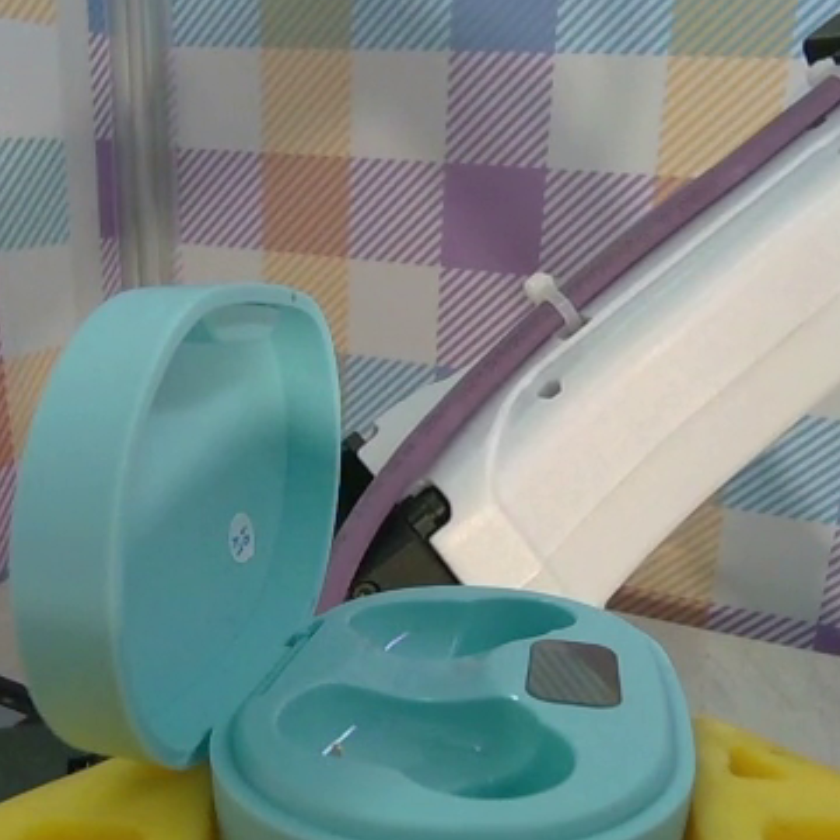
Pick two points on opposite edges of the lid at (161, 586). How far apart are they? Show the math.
Actual span ≈ 3.5 cm
Opposite edges: (133, 757), (211, 288)
Span in pixels = √((211 − 133)² + (757 − 288)²) = 475 px
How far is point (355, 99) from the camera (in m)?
0.783
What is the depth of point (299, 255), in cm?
84.2
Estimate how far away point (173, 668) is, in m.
0.073
